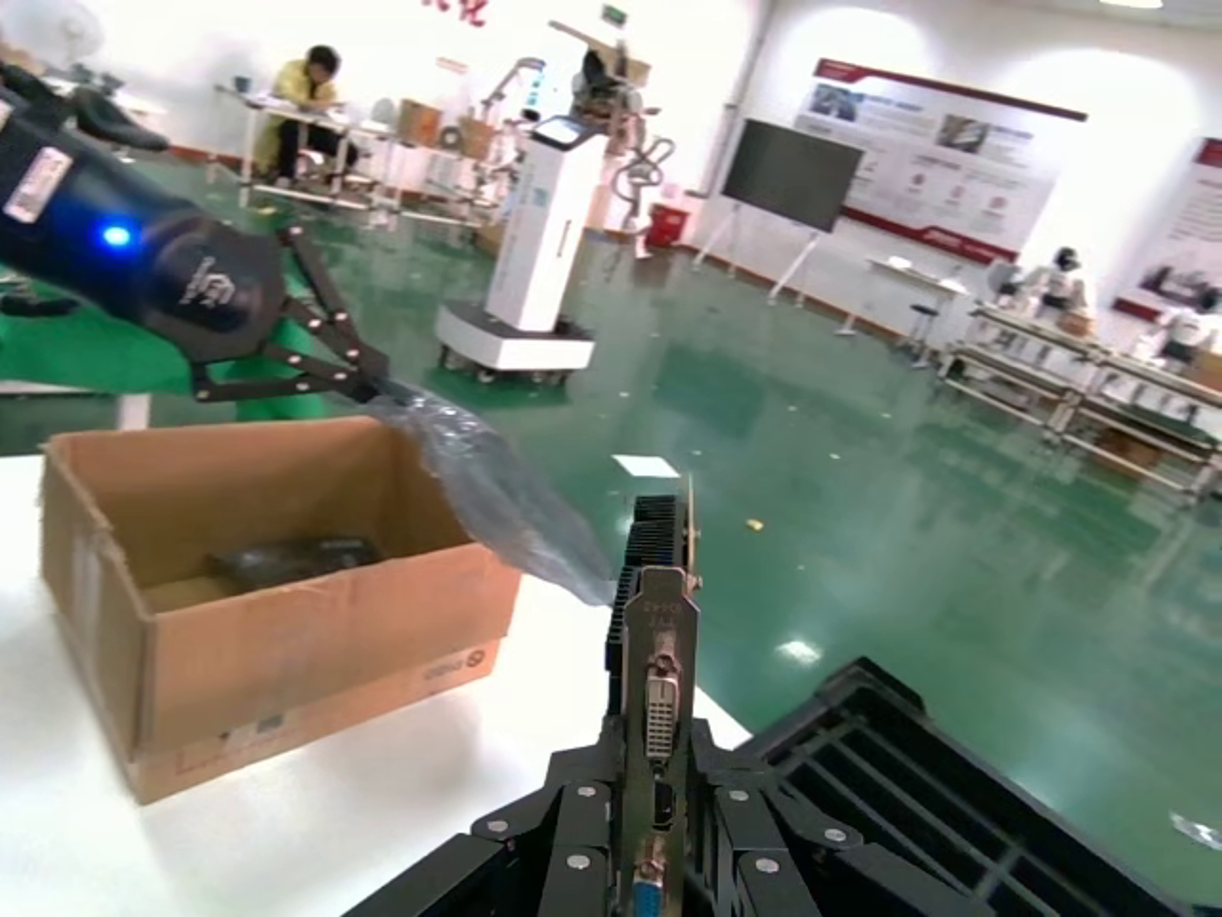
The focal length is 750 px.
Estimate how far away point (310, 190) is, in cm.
516.9
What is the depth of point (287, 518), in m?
0.758
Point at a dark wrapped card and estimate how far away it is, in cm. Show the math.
Pixel: (289, 558)
Edge pixels: (225, 575), (366, 542)
Size in pixels = √((366 - 225)² + (575 - 542)²) = 145 px
True size ≈ 14.1 cm
Depth = focal length × true size / size in pixels = 750 × 14.1 / 145 = 72.9 cm
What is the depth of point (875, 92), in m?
6.972
